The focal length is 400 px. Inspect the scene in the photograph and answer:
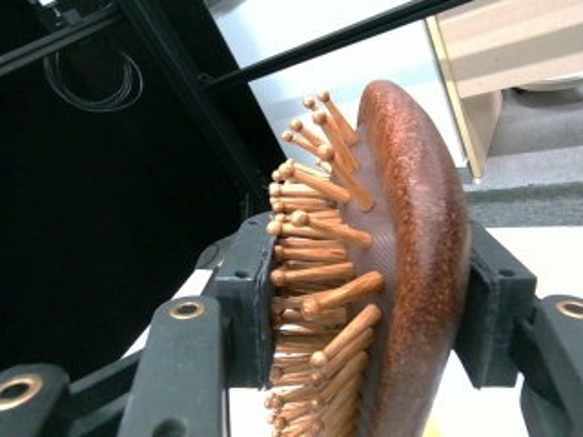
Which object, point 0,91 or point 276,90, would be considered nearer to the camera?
point 0,91

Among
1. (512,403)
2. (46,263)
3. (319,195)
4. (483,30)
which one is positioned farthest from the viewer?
(46,263)

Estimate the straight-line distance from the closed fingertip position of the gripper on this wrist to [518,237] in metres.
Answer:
0.311

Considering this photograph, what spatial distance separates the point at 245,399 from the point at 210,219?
1290 mm

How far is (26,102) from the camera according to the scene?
1.162m

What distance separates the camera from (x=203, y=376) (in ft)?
0.202

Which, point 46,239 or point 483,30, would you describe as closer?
point 483,30

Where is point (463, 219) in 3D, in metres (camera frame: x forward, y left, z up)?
(0.072, -0.033, 0.000)

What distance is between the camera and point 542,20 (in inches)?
39.43

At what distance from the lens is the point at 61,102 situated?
1.226 m

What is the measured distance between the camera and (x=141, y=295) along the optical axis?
1.398m

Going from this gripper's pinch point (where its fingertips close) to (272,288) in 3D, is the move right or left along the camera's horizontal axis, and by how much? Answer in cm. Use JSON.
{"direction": "left", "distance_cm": 2.2}

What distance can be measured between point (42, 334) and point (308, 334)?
52.37 inches

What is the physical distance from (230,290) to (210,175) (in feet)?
5.012

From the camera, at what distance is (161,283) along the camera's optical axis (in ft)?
4.775

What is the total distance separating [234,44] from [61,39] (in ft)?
1.851

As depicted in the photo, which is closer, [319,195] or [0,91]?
[319,195]

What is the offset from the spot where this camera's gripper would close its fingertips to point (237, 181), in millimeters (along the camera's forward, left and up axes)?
(1419, 219, 149)

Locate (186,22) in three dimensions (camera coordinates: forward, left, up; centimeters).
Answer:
(127.3, 32.8, 61.9)

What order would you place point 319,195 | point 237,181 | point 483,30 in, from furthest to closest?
point 237,181 > point 483,30 > point 319,195

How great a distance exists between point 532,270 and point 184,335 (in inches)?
12.88

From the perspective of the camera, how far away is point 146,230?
141.0 centimetres

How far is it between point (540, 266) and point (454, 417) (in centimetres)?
15.0

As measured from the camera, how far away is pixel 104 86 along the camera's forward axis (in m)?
1.311

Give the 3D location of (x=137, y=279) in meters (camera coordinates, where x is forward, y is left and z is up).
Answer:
(1.387, 0.520, -0.208)

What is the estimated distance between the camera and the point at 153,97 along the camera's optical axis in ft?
4.644

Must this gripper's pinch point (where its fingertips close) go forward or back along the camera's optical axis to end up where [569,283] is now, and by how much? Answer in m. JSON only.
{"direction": "forward", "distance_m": 0.171}
